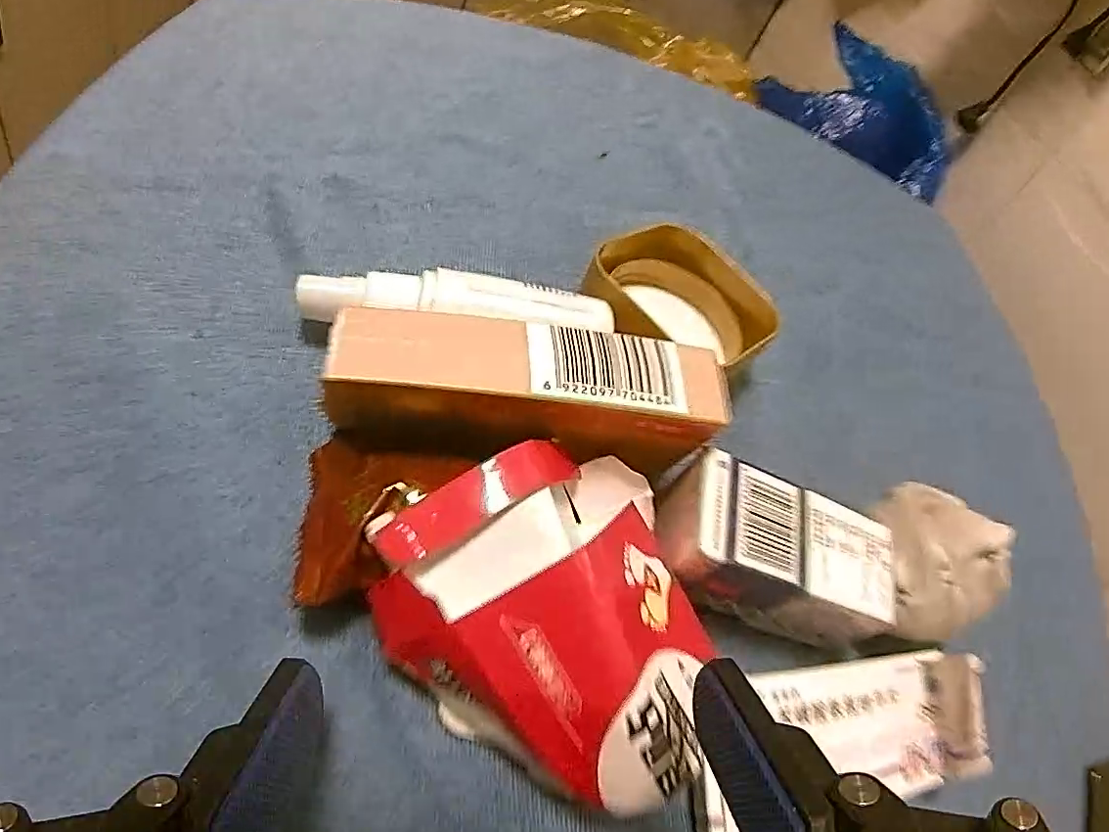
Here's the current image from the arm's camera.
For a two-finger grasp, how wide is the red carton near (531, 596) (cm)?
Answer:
6.5
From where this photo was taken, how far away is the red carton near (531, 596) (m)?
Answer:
0.126
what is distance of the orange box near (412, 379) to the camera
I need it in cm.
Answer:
13.1
